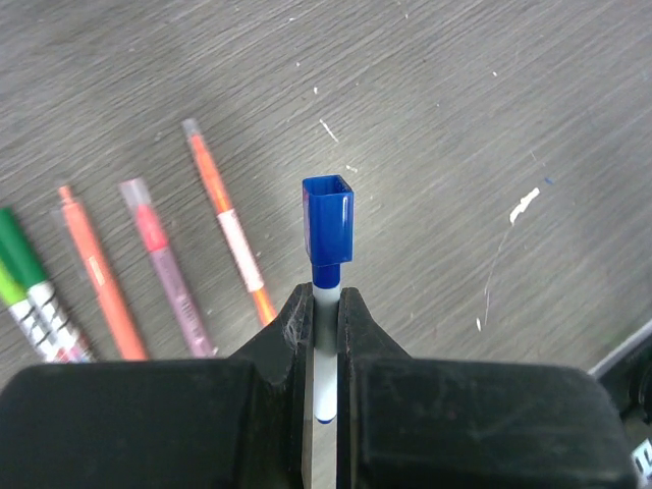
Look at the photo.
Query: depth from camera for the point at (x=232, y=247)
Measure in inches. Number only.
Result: 9.0
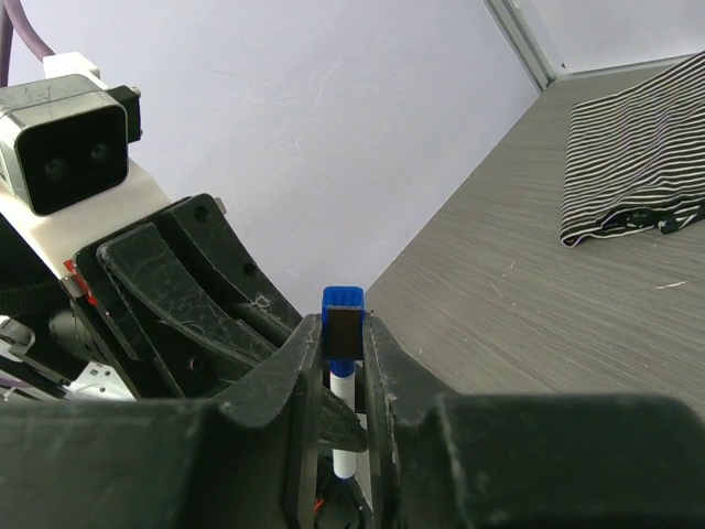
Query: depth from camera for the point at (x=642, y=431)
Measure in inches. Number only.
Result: 1.3
